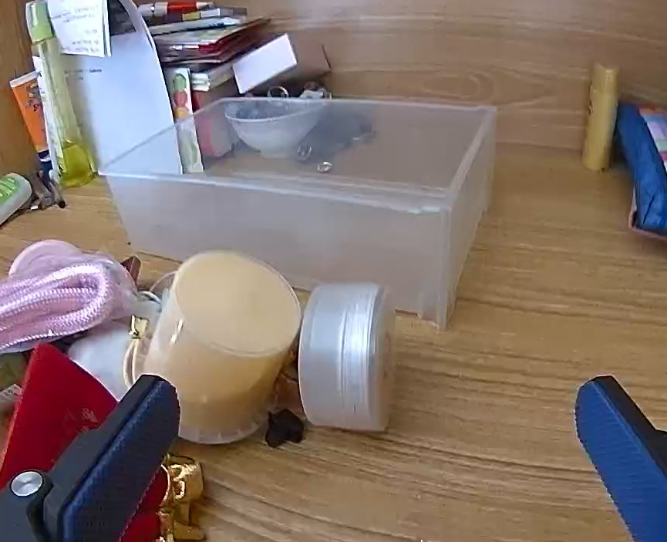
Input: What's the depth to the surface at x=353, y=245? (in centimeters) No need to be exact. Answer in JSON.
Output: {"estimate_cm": 26}
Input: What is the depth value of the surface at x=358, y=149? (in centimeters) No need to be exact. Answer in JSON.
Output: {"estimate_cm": 40}
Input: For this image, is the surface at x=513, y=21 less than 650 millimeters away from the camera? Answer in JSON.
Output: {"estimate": true}
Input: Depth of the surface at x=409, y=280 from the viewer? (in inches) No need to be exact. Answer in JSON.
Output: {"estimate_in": 10}
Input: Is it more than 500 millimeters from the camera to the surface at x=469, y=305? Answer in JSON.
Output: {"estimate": false}
